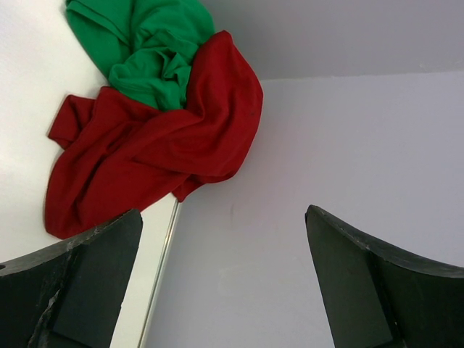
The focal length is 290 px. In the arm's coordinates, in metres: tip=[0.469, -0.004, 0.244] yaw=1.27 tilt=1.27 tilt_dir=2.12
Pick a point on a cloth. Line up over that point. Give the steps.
Cloth: at (131, 154)
Where the gripper would land: (3, 193)
Gap right in the image ≈ 0.094 m
Gap up in the image ≈ 0.032 m
Image right, in the arm's axes = (cos(yaw), sin(yaw)) = (cos(1.27), sin(1.27)) = (0.296, 0.955)
Image up, in the arm's axes = (-sin(yaw), cos(yaw)) = (-0.955, 0.296)
Move = gap right · image right + gap up · image up = 0.094 · (0.296, 0.955) + 0.032 · (-0.955, 0.296) = (-0.003, 0.099) m
Target = tip + move = (0.469, -0.004) + (-0.003, 0.099) = (0.466, 0.095) m
Length of the move = √((-0.003)² + 0.099²) = 0.099 m
Lined up before moving (within 0.02 m)? 0.099 ≥ 0.02, so no
